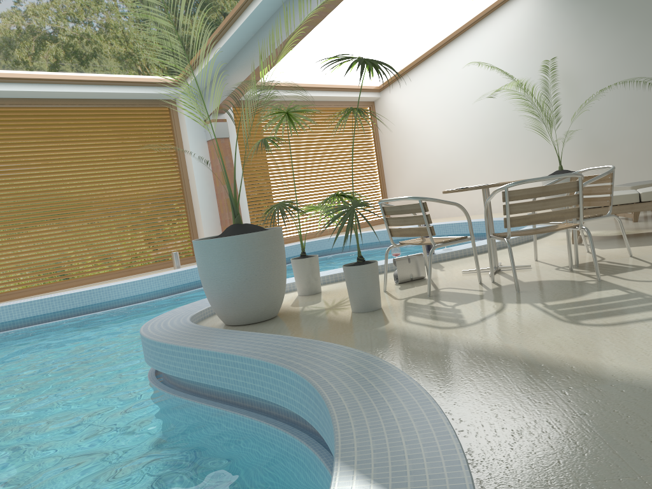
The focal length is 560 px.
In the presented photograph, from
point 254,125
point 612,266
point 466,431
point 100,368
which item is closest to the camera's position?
point 466,431

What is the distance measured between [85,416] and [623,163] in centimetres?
962

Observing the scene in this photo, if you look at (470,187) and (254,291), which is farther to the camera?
(470,187)

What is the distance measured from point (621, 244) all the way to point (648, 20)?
20.0 feet

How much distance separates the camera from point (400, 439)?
5.33ft

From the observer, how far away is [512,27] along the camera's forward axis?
431 inches

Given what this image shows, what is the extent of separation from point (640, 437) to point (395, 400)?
0.73m

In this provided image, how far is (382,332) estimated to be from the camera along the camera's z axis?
126 inches

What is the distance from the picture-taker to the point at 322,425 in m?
2.18

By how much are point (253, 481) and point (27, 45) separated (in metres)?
18.1

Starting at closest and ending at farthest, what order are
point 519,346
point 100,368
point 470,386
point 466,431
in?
point 466,431, point 470,386, point 519,346, point 100,368

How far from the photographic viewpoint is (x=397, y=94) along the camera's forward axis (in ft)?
43.5

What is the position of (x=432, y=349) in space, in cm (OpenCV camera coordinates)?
(51, 51, 274)

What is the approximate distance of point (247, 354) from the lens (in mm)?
2857

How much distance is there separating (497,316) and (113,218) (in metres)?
8.07

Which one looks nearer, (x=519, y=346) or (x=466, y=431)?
(x=466, y=431)

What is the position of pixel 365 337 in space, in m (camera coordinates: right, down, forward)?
(0.22, 0.52, 3.17)

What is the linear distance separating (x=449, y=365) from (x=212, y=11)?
69.5 feet

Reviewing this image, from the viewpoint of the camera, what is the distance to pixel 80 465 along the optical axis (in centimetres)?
263

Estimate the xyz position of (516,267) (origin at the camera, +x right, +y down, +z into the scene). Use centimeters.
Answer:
(157, 19, 465)

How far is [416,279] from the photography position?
484 centimetres

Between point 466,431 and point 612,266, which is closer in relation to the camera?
point 466,431

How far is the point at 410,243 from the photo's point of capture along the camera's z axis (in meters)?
4.48
